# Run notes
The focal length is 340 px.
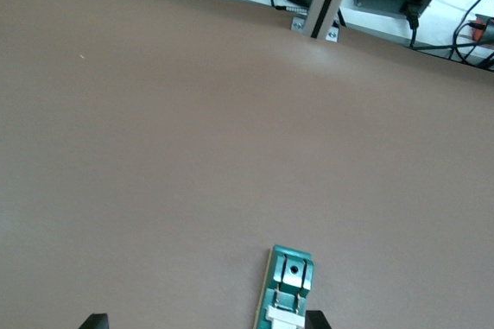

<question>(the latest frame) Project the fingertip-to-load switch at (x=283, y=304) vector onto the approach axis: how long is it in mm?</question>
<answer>170 millimeters</answer>
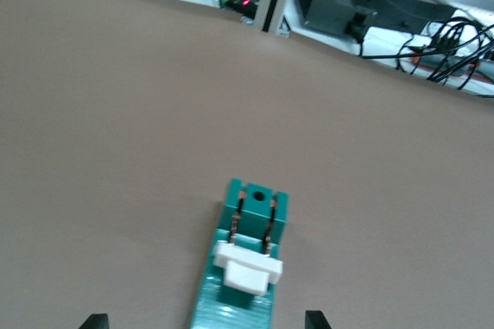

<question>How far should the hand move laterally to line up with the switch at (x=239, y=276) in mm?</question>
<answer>15 millimeters right</answer>
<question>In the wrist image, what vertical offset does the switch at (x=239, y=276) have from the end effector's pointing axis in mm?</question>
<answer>17 millimeters up</answer>
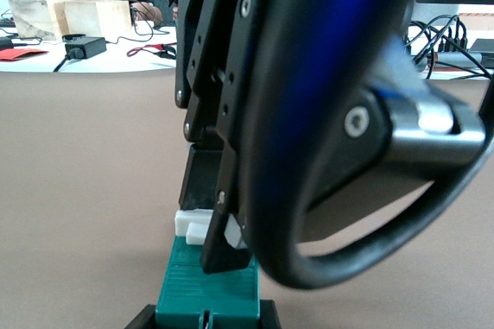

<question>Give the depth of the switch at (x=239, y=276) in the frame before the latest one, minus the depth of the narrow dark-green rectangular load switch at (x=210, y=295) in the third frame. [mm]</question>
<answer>39 millimeters</answer>
